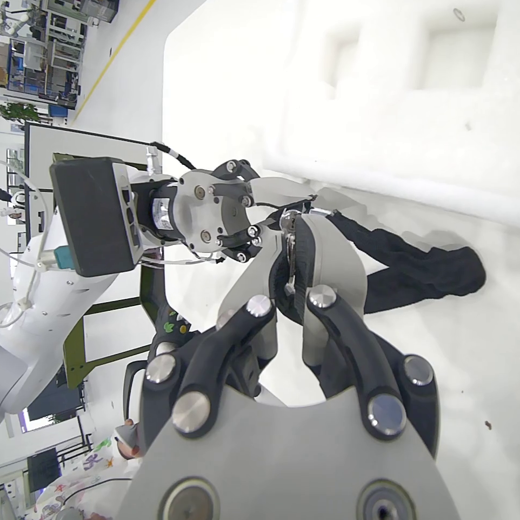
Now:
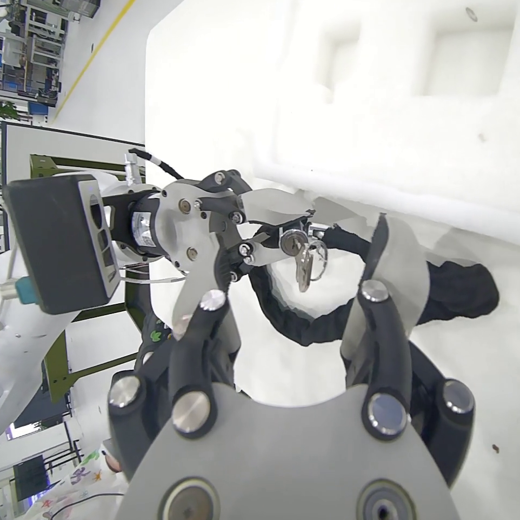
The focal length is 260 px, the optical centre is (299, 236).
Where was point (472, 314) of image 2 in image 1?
[460, 292]
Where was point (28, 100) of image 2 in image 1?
[48, 103]
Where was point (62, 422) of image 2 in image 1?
[76, 416]
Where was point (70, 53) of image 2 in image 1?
[89, 57]
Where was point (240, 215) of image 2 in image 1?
[249, 199]
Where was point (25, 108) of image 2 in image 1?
[45, 111]
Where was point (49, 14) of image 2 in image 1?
[69, 19]
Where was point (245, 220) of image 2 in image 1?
[253, 203]
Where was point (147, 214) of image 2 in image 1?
[166, 200]
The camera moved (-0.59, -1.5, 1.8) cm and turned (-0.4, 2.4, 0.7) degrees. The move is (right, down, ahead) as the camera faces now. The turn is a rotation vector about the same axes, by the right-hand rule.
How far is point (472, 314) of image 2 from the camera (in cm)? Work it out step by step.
Same point in image 1: (460, 292)
Lens distortion: too large to triangulate
Depth ≈ 17.4 cm
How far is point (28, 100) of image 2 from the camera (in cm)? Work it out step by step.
Same point in image 1: (48, 103)
Lens distortion: too large to triangulate
Depth ≈ 400.8 cm
